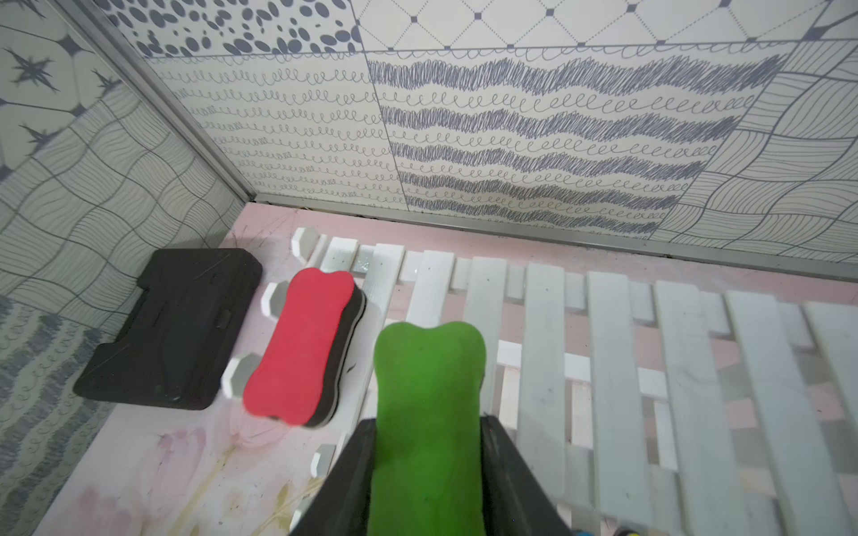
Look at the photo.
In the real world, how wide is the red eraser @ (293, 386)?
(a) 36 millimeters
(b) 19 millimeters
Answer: a
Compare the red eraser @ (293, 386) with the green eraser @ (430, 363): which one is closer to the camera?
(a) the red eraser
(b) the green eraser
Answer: b
